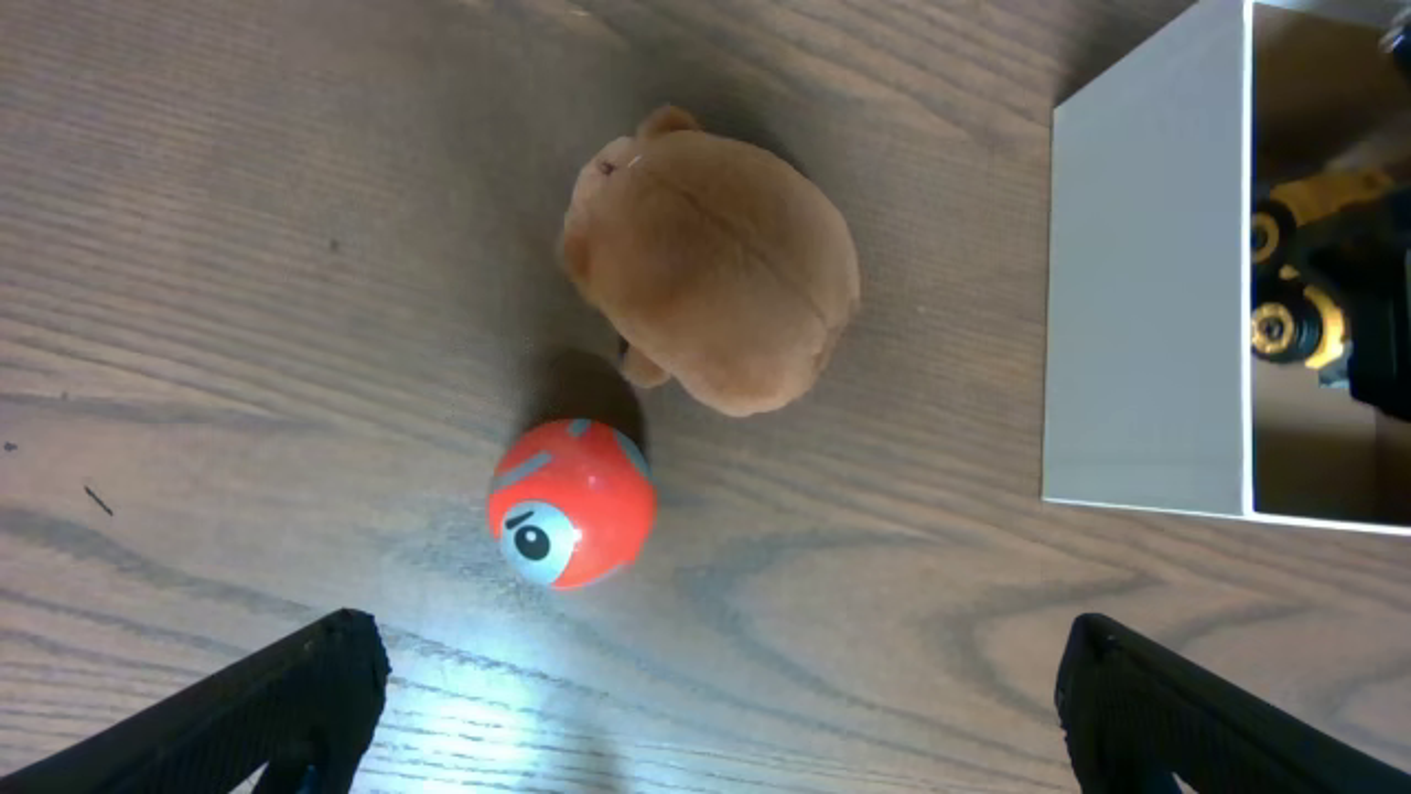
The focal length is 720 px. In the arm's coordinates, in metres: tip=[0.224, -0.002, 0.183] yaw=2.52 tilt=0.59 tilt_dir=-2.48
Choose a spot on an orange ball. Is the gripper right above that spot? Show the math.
Orange ball: pixel (569, 510)
Spot straight below the gripper: (623, 545)
Gap right in the image ≈ -0.017 m
Gap up in the image ≈ 0.012 m
Image right, in the arm's axes = (cos(yaw), sin(yaw)) = (cos(2.52), sin(2.52)) = (-0.813, 0.582)
Image up, in the arm's axes = (-sin(yaw), cos(yaw)) = (-0.582, -0.813)
Move = gap right × image right + gap up × image up = -0.017 × (-0.813, 0.582) + 0.012 × (-0.582, -0.813) = (0.007, -0.020) m
Target = tip + move = (0.224, -0.002) + (0.007, -0.020) = (0.231, -0.022) m
Length of the move = √(0.007² + (-0.020)²) = 0.021 m
Lined up (within 0.02 m)? 0.021 ≥ 0.02, so no
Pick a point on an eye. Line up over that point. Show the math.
Eye: pixel (536, 539)
Spot straight below the gripper: (623, 545)
Gap right in the image ≈ -0.028 m
Gap up in the image ≈ 0.002 m
Image right, in the arm's axes = (cos(yaw), sin(yaw)) = (cos(2.52), sin(2.52)) = (-0.813, 0.582)
Image up, in the arm's axes = (-sin(yaw), cos(yaw)) = (-0.582, -0.813)
Move = gap right × image right + gap up × image up = -0.028 × (-0.813, 0.582) + 0.002 × (-0.582, -0.813) = (0.022, -0.018) m
Target = tip + move = (0.224, -0.002) + (0.022, -0.018) = (0.246, -0.020) m
Length of the move = √(0.022² + (-0.018)²) = 0.028 m
Lined up before the move (within 0.02 m)? 0.028 ≥ 0.02, so no
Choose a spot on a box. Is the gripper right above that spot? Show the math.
Box: pixel (1202, 431)
Spot straight below the gripper: (623, 545)
Gap right in the image ≈ 0.187 m
Gap up in the image ≈ 0.039 m
Image right, in the arm's axes = (cos(yaw), sin(yaw)) = (cos(2.52), sin(2.52)) = (-0.813, 0.582)
Image up, in the arm's axes = (-sin(yaw), cos(yaw)) = (-0.582, -0.813)
Move = gap right × image right + gap up × image up = 0.187 × (-0.813, 0.582) + 0.039 × (-0.582, -0.813) = (-0.175, 0.077) m
Target = tip + move = (0.224, -0.002) + (-0.175, 0.077) = (0.049, 0.075) m
Length of the move = √((-0.175)² + 0.077²) = 0.191 m
Lined up (within 0.02 m)? 0.191 ≥ 0.02, so no
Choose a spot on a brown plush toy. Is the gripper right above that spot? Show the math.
Brown plush toy: pixel (708, 241)
Spot straight below the gripper: (623, 545)
Gap right in the image ≈ 0.022 m
Gap up in the image ≈ 0.096 m
Image right, in the arm's axes = (cos(yaw), sin(yaw)) = (cos(2.52), sin(2.52)) = (-0.813, 0.582)
Image up, in the arm's axes = (-sin(yaw), cos(yaw)) = (-0.582, -0.813)
Move = gap right × image right + gap up × image up = 0.022 × (-0.813, 0.582) + 0.096 × (-0.582, -0.813) = (-0.074, -0.065) m
Target = tip + move = (0.224, -0.002) + (-0.074, -0.065) = (0.150, -0.067) m
Length of the move = √((-0.074)² + (-0.065)²) = 0.098 m
Lined up (within 0.02 m)? 0.098 ≥ 0.02, so no
